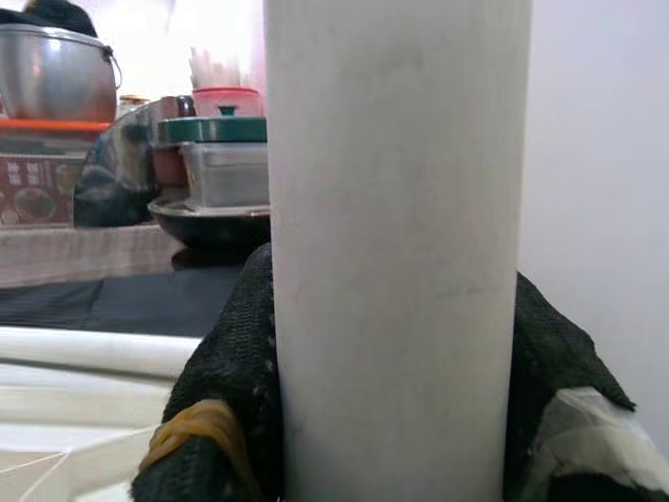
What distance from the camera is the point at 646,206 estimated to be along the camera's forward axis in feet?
1.168

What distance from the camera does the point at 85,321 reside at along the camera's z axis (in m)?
0.547

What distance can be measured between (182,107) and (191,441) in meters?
1.346

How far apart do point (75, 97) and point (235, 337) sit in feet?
4.264

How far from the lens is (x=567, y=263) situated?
42.5cm

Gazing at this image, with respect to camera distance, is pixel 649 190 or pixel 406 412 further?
pixel 649 190

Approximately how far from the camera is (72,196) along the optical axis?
1.085 m

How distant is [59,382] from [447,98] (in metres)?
0.402

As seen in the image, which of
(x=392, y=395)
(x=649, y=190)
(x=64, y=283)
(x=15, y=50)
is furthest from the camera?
(x=15, y=50)

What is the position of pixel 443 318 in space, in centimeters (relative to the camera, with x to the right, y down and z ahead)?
(1.4, 0.9, 5.4)

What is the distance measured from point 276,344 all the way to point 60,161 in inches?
48.58

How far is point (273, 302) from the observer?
0.221 feet

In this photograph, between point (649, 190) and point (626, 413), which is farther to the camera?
point (649, 190)

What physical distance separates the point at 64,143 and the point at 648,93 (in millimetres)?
1189

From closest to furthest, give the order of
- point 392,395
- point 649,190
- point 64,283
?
1. point 392,395
2. point 649,190
3. point 64,283

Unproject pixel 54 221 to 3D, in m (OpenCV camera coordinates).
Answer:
(-0.723, -0.067, 1.083)

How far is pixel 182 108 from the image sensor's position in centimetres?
125.3

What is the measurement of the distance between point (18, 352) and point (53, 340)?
3.1 cm

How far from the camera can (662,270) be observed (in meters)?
0.348

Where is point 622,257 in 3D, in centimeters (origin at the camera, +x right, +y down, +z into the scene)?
(25.7, 0.9, 37.6)

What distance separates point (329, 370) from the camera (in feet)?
0.183

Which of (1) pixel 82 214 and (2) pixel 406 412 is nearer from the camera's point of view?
(2) pixel 406 412

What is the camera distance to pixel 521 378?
61 mm
